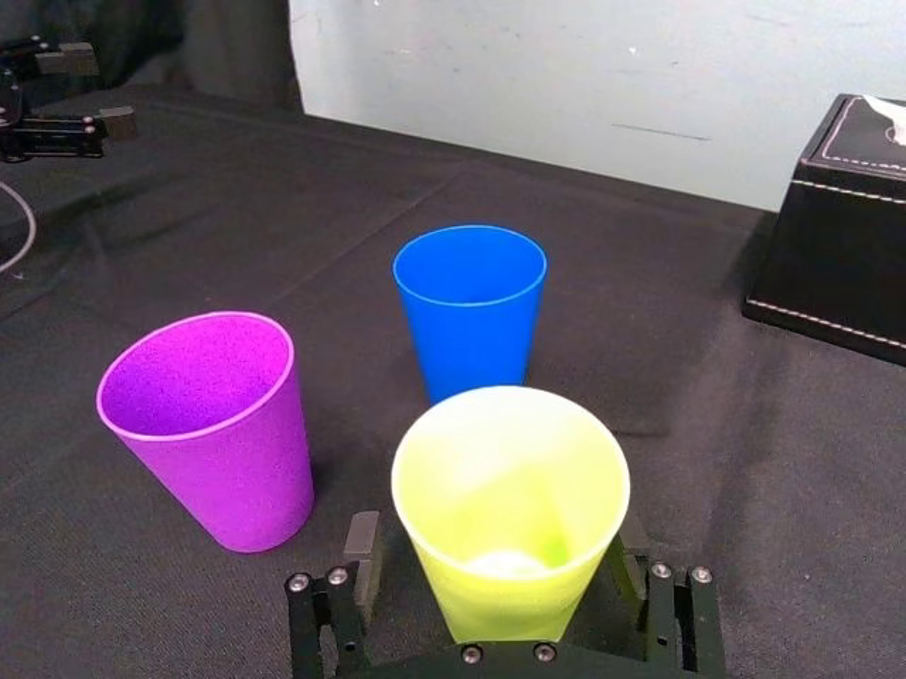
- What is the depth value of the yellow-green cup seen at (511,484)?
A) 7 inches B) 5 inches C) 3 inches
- A) 7 inches
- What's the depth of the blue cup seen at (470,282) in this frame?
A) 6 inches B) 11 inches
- B) 11 inches
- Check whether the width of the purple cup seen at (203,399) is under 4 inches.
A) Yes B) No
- A) Yes
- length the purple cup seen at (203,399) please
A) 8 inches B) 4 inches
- B) 4 inches
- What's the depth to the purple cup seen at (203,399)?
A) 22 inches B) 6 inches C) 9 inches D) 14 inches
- C) 9 inches
